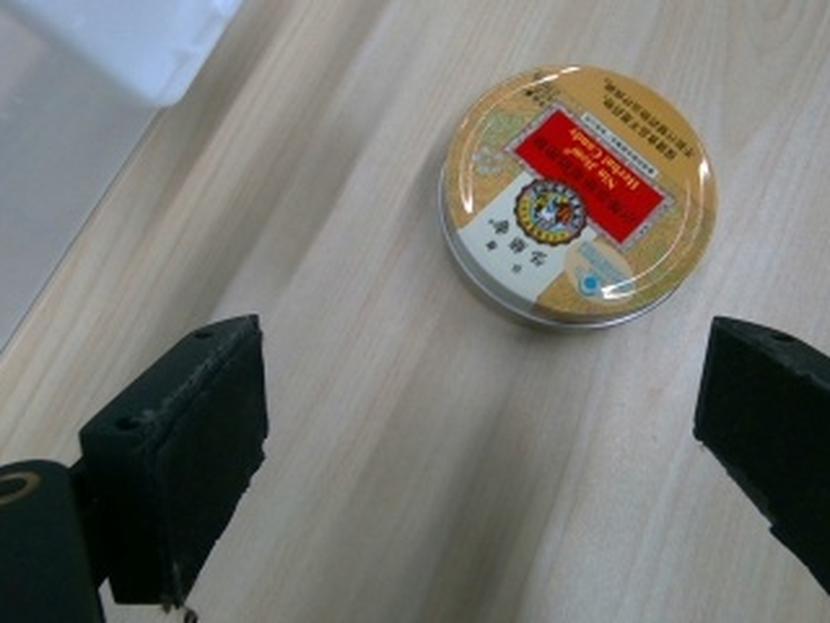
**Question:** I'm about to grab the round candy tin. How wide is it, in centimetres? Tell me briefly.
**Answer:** About 7.0 cm, judging by the image.

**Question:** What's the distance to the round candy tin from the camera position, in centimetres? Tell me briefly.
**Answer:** Roughly 14.4 cm.

